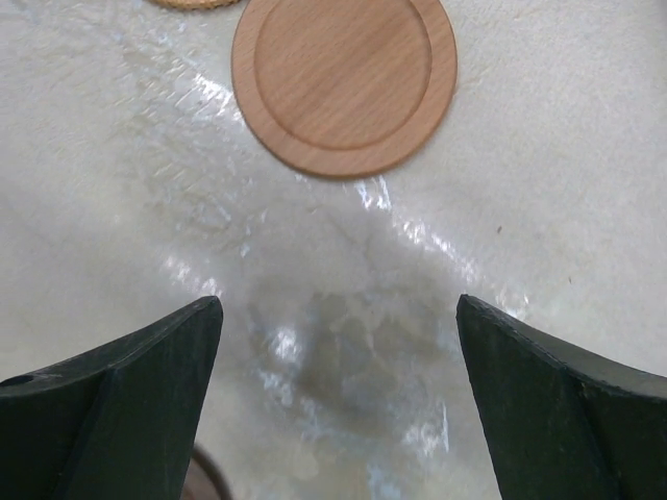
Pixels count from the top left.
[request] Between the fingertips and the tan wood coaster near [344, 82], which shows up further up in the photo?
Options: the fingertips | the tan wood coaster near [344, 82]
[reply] the tan wood coaster near [344, 82]
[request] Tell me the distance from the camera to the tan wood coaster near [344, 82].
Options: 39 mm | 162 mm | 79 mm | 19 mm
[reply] 162 mm
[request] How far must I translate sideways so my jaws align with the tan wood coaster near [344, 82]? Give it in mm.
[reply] 2 mm right
